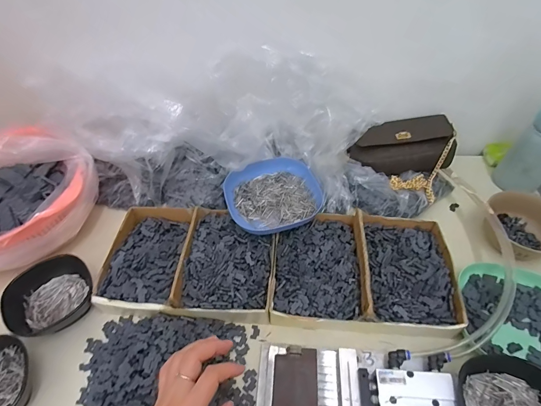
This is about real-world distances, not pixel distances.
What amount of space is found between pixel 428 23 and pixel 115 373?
28.56 inches

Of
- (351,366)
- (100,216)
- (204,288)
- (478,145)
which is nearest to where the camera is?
(351,366)

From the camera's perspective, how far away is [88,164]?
0.497 m

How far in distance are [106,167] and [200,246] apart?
0.870ft

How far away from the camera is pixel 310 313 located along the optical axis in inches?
15.69

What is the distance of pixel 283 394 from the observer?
1.137 ft

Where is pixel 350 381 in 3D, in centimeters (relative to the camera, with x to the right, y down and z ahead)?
(9.1, 20.4, 35.3)

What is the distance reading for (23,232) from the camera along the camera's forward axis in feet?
1.367

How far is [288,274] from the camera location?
442 millimetres

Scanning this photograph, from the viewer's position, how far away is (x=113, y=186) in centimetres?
57.7

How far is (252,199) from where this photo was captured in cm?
50.6

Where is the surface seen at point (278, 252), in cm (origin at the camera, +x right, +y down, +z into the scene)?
(1.1, 7.4, 46.2)

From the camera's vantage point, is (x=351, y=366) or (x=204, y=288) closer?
(x=351, y=366)

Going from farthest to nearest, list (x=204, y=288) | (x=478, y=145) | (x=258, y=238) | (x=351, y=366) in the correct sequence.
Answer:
(x=478, y=145) > (x=258, y=238) > (x=204, y=288) > (x=351, y=366)

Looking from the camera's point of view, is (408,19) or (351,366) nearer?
(351,366)

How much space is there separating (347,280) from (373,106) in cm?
36.2

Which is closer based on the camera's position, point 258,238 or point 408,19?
point 258,238

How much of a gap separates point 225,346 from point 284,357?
8.9 centimetres

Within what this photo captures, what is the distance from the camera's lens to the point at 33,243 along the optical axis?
1.442 ft

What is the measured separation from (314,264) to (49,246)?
15.15 inches

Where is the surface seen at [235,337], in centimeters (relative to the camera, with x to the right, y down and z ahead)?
(-4.7, 18.0, 41.5)

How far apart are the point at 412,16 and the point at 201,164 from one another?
1.510 ft

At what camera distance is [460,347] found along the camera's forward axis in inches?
14.45
